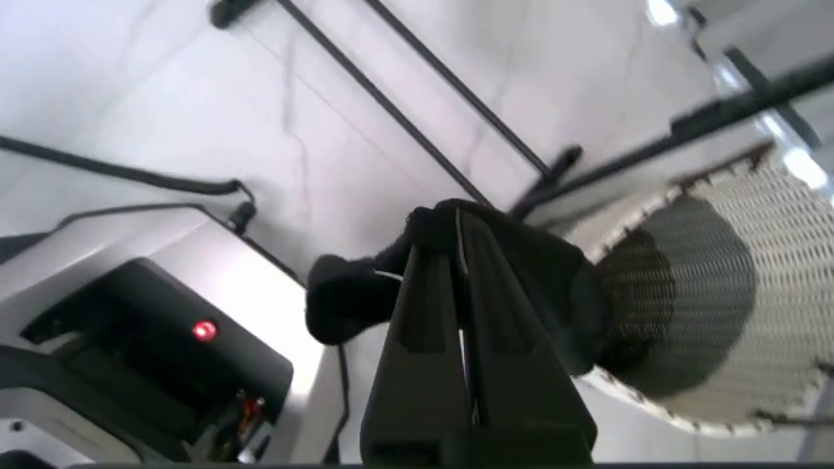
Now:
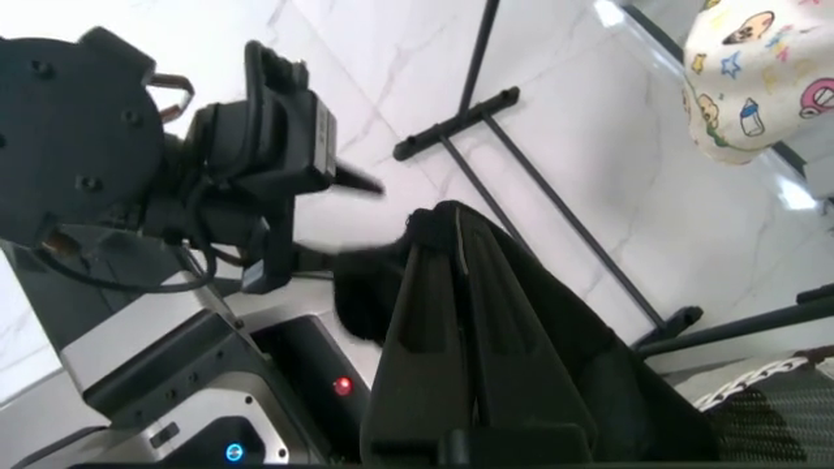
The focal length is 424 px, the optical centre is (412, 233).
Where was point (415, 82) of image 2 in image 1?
out of view
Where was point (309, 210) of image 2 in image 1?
[117, 117]
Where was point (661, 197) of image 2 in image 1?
[534, 31]
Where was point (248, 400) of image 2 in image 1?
[16, 427]
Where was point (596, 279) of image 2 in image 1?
[478, 136]
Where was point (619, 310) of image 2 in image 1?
[506, 165]
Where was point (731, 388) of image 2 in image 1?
[617, 237]
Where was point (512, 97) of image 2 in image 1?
out of view
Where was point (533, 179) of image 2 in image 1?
[394, 29]
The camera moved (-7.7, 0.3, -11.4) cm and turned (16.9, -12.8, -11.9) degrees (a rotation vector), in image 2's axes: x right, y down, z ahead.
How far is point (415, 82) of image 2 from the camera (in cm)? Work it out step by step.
Same point in image 1: out of view, so can't triangulate
Depth ≈ 119.2 cm
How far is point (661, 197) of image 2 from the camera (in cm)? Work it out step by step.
Same point in image 1: (534, 31)
Lens distortion: small
With the camera's turn undone = (534, 31) rotated by (-16.9, 12.8, 11.9) degrees = (658, 195)
Disparity in x = 658 - 661 = -3 px, too small to triangulate
Depth ≈ 112.5 cm
